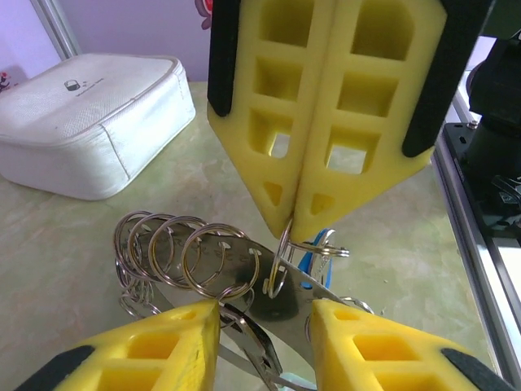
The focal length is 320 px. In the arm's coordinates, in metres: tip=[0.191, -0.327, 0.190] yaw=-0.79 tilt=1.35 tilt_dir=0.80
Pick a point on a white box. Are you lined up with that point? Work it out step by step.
White box: pixel (84, 125)
Where the gripper would land, going straight down: (264, 295)
Gap right in the picture ≈ -0.221 m
Gap up in the picture ≈ 0.274 m
Picture right, in the arm's axes = (cos(yaw), sin(yaw)) = (cos(-0.79), sin(-0.79)) = (0.704, -0.710)
Picture up, in the arm's axes = (-sin(yaw), cos(yaw)) = (0.710, 0.704)
Move = gap right × picture right + gap up × picture up = -0.221 × (0.704, -0.710) + 0.274 × (0.710, 0.704) = (0.039, 0.350) m
New position = tip + move = (0.191, -0.327) + (0.039, 0.350) = (0.230, 0.023) m
Length of the move = √(0.039² + 0.350²) = 0.352 m
Lined up (within 0.02 m)? 0.352 ≥ 0.02, so no
